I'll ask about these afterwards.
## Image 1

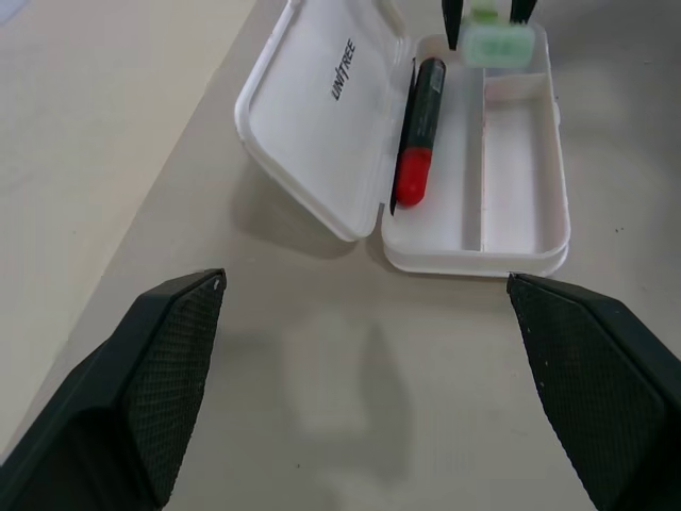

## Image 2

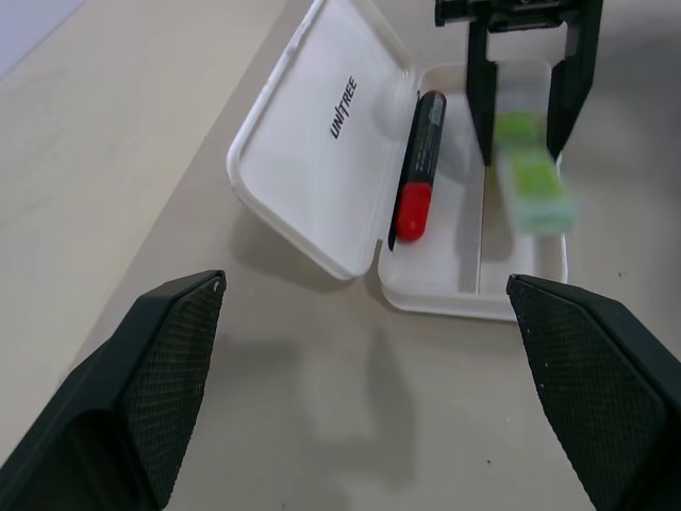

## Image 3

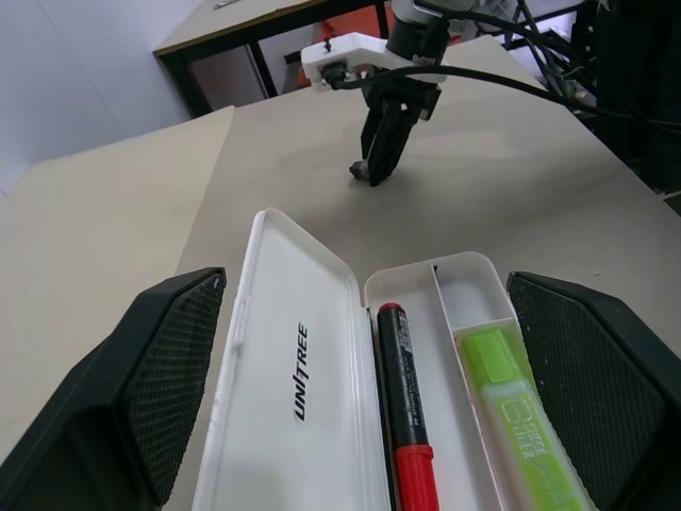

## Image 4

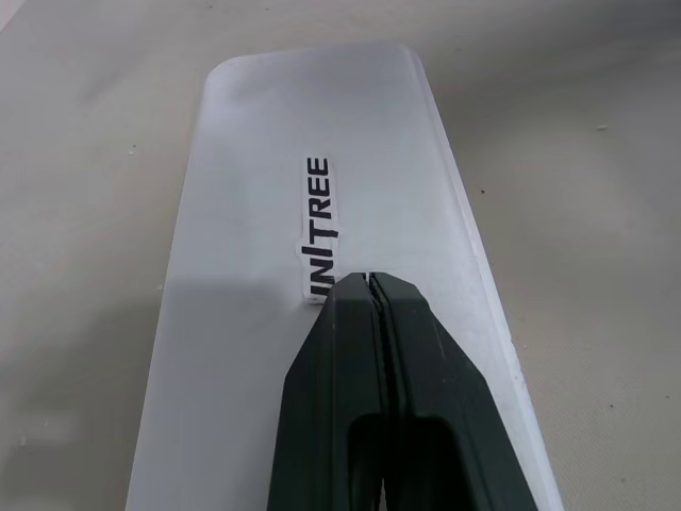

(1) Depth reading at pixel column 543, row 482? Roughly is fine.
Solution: 8 cm
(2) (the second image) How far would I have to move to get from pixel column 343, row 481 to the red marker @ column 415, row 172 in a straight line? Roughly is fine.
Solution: 16 cm
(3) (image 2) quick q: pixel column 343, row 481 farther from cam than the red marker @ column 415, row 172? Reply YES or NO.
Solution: NO
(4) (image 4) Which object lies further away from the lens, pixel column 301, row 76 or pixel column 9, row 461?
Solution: pixel column 301, row 76
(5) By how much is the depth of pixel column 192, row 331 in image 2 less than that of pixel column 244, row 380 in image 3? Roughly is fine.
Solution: 8 cm
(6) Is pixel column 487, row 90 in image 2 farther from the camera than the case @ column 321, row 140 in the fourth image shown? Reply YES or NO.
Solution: YES
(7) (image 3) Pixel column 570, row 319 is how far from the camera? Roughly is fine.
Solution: 8 cm
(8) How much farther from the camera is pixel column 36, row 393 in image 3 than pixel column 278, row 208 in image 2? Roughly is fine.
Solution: 13 cm
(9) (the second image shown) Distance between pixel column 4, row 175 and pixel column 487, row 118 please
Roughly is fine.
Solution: 45 cm
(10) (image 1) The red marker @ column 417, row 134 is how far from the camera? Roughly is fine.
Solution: 24 cm
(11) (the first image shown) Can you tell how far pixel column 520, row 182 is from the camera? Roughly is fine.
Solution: 22 cm
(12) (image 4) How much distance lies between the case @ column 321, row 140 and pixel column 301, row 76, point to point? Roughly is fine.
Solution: 3 cm
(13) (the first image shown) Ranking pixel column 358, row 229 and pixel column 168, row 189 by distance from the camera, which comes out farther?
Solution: pixel column 168, row 189
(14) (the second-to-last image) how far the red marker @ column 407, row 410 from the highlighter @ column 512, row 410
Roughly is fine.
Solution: 5 cm
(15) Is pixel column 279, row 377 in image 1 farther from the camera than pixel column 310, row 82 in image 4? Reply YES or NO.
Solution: YES
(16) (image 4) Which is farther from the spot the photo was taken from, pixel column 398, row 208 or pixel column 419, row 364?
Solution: pixel column 398, row 208
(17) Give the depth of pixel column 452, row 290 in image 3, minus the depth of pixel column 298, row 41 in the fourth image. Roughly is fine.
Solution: 7 cm
